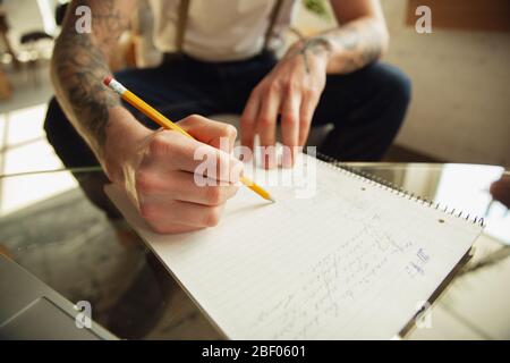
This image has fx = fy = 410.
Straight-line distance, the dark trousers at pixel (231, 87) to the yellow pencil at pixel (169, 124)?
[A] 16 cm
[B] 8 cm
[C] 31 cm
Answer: C
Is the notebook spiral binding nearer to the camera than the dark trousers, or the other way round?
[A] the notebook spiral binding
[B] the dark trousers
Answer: A
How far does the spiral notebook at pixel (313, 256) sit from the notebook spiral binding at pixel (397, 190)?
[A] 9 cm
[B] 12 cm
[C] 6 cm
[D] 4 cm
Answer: B
